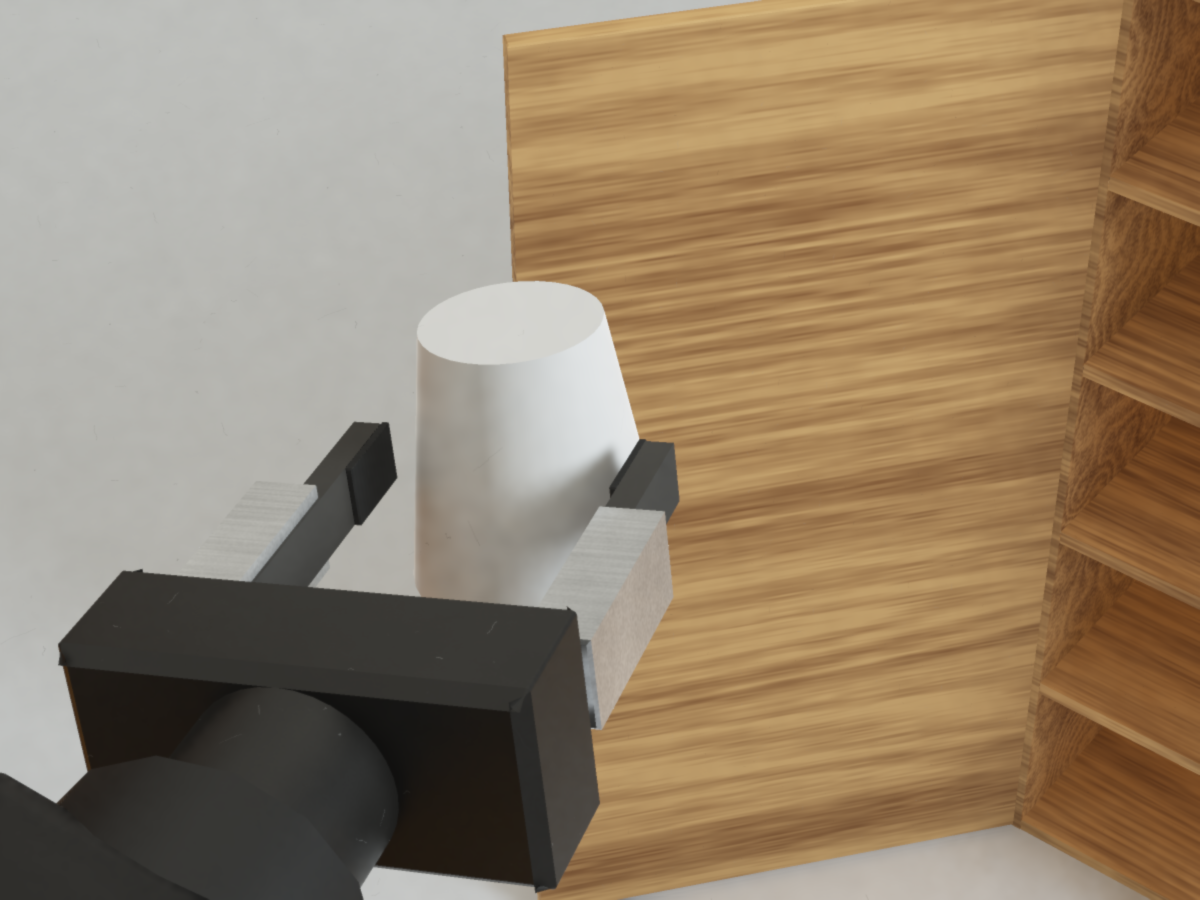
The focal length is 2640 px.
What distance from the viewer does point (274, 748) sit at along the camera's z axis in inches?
23.95

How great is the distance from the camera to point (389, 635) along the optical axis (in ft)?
2.099

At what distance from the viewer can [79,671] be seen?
64.9cm

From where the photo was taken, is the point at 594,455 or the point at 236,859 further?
the point at 594,455

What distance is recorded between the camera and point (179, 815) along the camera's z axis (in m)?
0.564

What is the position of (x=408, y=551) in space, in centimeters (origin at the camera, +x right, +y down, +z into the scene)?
(-16.4, 8.7, 225.6)

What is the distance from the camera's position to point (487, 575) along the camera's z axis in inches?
30.09

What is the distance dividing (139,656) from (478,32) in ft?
7.582

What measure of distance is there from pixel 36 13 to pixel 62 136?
0.257 meters

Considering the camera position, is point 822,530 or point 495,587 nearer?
point 495,587

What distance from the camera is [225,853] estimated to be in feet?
1.834

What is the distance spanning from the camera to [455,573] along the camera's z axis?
0.770m

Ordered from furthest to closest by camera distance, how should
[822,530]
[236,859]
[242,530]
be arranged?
1. [822,530]
2. [242,530]
3. [236,859]

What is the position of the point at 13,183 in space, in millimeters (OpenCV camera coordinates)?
(-598, -272, 2686)

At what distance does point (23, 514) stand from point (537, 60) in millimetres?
984

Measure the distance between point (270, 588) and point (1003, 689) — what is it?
51.39 inches

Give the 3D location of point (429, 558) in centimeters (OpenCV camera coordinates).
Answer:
(-5.0, 3.2, 77.8)

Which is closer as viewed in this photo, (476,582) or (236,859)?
(236,859)

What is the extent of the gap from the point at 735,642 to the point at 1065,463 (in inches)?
10.04

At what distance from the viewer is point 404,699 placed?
62.2 centimetres

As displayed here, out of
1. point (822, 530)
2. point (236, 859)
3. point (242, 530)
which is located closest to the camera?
point (236, 859)

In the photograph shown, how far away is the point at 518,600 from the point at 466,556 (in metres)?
0.020

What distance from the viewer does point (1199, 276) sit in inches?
70.39
